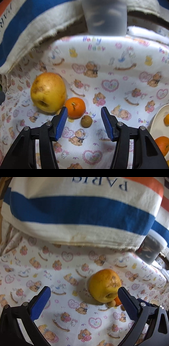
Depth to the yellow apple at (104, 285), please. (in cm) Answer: 16.9 cm
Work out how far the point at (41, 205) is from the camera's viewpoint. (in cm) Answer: 11.1 cm
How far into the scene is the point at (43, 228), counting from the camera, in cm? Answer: 13.2 cm
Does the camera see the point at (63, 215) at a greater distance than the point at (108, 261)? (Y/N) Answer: N
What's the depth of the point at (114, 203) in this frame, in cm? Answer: 12.1 cm
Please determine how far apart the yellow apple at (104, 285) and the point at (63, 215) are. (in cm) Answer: 17.0 cm
